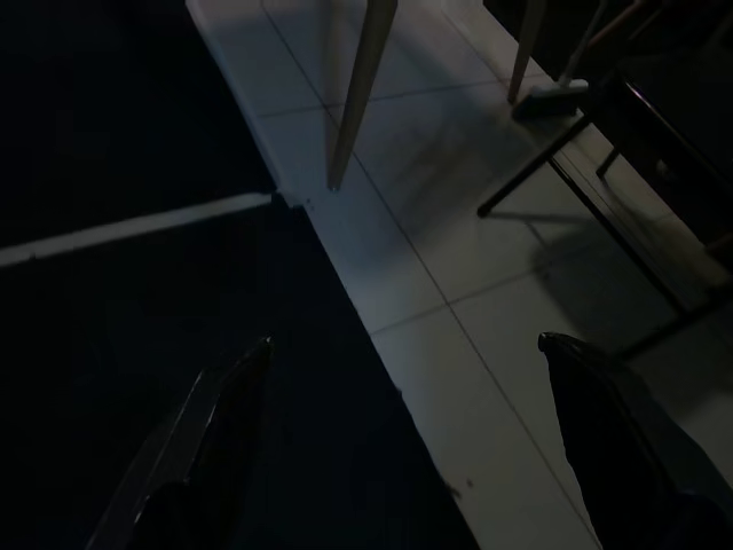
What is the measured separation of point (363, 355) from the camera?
76.7 cm

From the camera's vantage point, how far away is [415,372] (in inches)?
30.49

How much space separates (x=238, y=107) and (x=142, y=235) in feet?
1.217

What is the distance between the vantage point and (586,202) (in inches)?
35.24

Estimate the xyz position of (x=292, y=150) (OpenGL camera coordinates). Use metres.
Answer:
(-0.153, 0.246, -0.958)

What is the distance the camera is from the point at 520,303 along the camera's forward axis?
89.7 cm

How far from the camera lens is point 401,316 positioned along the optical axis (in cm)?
82.1

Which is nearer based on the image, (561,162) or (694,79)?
(694,79)

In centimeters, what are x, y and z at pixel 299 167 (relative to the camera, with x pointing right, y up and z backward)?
(-13.6, 20.6, -93.7)

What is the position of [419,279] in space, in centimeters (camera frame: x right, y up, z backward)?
(9.8, -1.6, -86.9)

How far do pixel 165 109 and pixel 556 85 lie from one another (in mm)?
935

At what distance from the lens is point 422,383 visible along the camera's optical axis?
30.23 inches

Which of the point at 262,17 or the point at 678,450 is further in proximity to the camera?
the point at 262,17

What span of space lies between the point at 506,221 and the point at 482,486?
537 millimetres

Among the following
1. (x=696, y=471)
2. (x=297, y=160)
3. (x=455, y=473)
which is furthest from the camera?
(x=297, y=160)

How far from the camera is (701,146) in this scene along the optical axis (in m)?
0.631

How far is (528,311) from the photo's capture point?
2.921ft

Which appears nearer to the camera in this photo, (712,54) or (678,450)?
(678,450)

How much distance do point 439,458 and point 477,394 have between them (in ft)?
0.425

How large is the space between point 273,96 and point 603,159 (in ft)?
2.790

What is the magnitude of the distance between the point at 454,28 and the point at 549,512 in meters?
1.262

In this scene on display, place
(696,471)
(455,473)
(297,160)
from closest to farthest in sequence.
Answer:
1. (696,471)
2. (455,473)
3. (297,160)

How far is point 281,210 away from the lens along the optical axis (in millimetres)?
872
